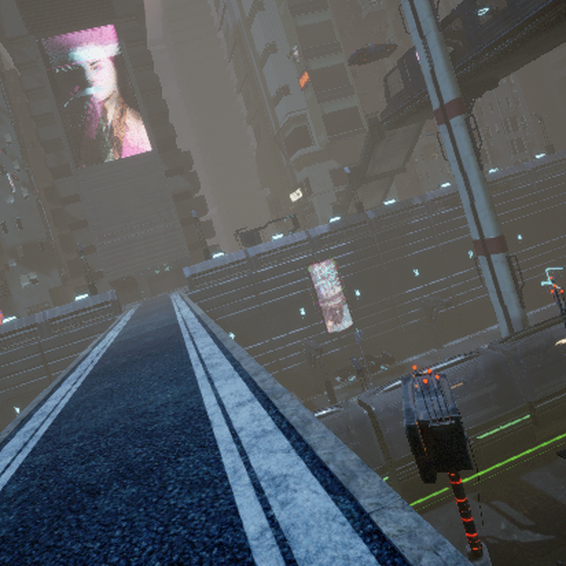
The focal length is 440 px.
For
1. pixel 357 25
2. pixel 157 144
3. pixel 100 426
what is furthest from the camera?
pixel 357 25

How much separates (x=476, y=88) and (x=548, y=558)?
2561 cm

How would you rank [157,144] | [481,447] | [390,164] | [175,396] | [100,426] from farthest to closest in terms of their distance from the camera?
1. [157,144]
2. [390,164]
3. [481,447]
4. [175,396]
5. [100,426]

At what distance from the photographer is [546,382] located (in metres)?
26.9

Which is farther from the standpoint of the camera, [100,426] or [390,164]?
[390,164]

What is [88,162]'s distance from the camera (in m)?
61.7

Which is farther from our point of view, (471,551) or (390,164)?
(390,164)

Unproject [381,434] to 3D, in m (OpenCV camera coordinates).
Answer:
(4.70, 7.37, 22.66)

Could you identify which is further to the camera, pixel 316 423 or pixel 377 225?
pixel 377 225

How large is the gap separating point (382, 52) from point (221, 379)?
3938 cm

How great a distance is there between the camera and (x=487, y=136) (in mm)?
62619

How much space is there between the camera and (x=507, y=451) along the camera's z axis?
24.4 meters

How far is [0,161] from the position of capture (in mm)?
43349

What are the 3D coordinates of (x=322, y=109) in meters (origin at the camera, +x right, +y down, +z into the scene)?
(5.00, -23.10, 57.51)

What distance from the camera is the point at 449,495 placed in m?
24.2

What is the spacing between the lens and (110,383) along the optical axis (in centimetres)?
981

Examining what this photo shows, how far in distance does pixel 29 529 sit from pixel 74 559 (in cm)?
107

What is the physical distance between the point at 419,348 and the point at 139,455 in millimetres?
40244

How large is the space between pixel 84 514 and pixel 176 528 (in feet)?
4.17

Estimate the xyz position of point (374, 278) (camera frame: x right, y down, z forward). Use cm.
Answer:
(821, -57, 4144)

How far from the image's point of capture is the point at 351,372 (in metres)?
38.3

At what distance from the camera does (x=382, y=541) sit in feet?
9.85

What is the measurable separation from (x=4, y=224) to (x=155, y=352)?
41.7 meters
